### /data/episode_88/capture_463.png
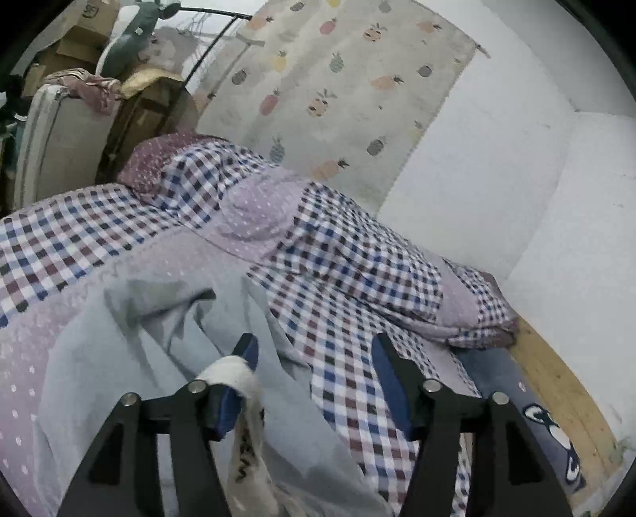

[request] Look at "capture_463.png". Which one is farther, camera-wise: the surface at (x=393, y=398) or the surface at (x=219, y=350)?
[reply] the surface at (x=219, y=350)
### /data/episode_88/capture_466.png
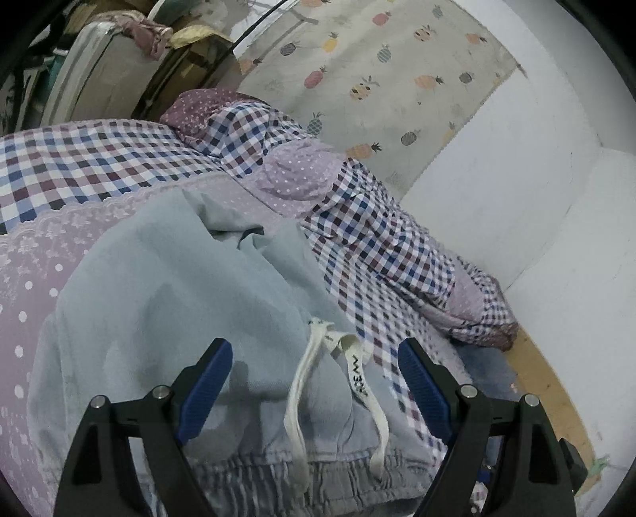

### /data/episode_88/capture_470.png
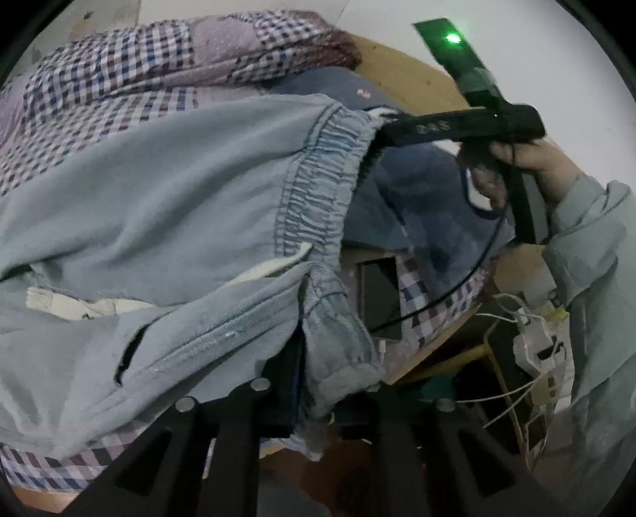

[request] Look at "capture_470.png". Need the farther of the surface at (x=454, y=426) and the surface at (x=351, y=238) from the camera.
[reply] the surface at (x=351, y=238)
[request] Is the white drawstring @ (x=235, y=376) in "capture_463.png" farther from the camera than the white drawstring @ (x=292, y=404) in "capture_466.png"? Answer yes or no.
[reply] no
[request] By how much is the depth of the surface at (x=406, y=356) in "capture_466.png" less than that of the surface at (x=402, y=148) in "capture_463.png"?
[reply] 986 millimeters
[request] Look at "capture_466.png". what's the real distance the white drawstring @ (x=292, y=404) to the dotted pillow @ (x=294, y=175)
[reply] 703 millimeters
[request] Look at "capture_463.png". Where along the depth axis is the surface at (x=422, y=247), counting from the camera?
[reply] 1270 millimeters
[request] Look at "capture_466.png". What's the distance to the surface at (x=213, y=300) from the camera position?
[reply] 143 millimeters
